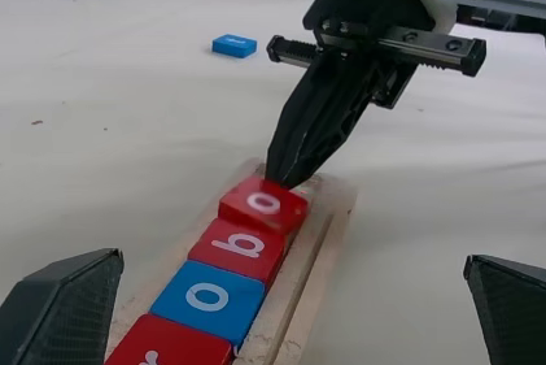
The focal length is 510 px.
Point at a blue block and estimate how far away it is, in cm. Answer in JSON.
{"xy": [214, 300], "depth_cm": 17.0}
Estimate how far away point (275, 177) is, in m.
0.229
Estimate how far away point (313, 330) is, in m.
0.192
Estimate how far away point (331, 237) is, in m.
0.219
